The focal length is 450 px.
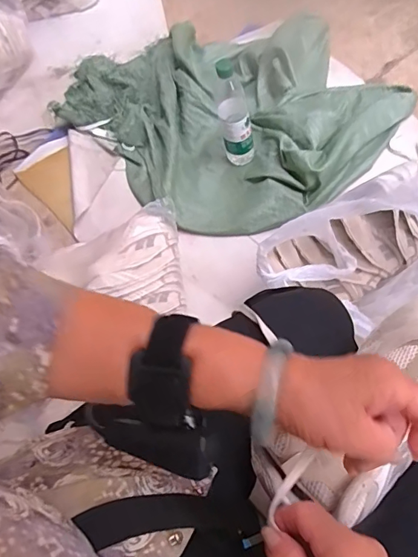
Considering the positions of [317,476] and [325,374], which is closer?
[325,374]

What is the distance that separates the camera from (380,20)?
49.41 inches

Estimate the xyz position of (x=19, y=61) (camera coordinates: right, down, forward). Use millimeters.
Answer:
(-460, -524, 1321)

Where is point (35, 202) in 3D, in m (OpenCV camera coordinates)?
(-0.391, -0.161, 1.159)

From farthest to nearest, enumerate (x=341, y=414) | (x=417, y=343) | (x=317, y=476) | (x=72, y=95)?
(x=72, y=95) > (x=417, y=343) > (x=317, y=476) > (x=341, y=414)

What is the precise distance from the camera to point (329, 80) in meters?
1.16

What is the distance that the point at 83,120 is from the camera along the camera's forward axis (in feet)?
3.91

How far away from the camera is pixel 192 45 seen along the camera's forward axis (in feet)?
4.17

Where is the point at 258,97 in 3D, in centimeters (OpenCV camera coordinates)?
(12.6, -40.8, 113.1)

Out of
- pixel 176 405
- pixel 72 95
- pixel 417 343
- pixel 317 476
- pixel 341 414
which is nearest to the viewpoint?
pixel 341 414

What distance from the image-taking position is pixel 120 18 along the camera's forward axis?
1.39 m

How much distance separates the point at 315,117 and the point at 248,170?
0.592 feet

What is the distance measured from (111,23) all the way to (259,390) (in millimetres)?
1392

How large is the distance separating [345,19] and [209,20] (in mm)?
359

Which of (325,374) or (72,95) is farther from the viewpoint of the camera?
(72,95)

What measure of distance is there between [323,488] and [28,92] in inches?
50.24

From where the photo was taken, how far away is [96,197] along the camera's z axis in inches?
43.57

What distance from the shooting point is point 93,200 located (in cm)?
110.7

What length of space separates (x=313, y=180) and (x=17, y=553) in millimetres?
886

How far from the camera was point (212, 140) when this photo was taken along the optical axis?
1.10 metres

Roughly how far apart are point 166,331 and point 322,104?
939mm

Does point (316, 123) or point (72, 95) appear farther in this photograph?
point (72, 95)

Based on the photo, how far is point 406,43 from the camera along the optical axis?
46.87 inches
